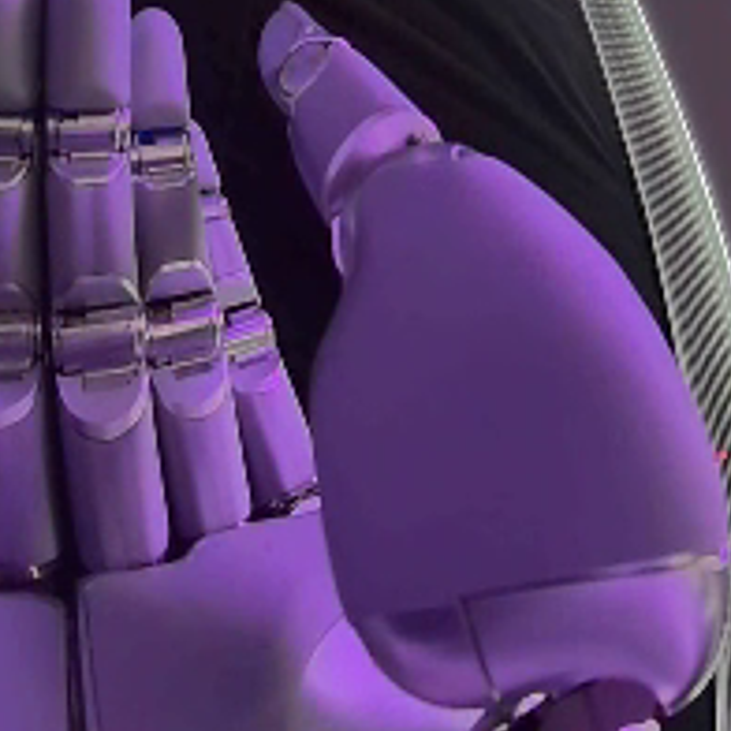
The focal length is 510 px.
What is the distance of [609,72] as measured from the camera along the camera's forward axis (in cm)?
181.6

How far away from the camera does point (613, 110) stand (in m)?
1.81

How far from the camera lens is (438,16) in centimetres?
114.6

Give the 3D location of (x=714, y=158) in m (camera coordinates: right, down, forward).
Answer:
(1.220, -0.502, 1.427)

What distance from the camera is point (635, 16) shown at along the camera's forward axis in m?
1.69

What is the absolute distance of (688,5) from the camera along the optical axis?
4.743ft

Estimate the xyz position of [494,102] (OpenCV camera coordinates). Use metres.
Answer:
(0.349, -0.543, 1.215)

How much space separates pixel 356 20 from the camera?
944mm

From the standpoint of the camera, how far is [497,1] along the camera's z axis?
4.574ft

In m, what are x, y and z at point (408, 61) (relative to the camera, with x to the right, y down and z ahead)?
(0.102, -0.539, 1.023)

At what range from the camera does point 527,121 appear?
51.31 inches

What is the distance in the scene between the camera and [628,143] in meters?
1.75
